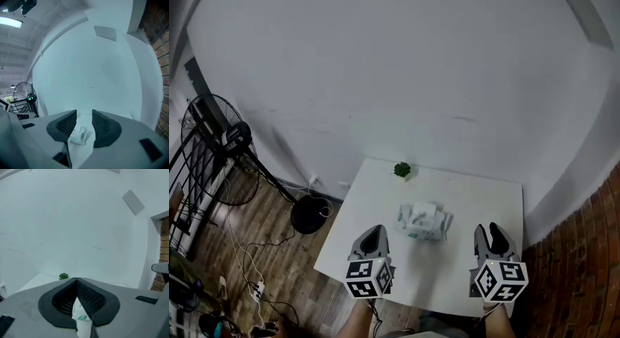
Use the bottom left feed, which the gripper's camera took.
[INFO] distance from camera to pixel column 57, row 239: 48.9 cm
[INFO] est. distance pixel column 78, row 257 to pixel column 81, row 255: 2.7 cm
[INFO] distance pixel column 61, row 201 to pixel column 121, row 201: 58.0 cm
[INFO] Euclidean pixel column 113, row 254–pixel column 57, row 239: 48.4 cm
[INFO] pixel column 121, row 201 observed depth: 52.0 cm
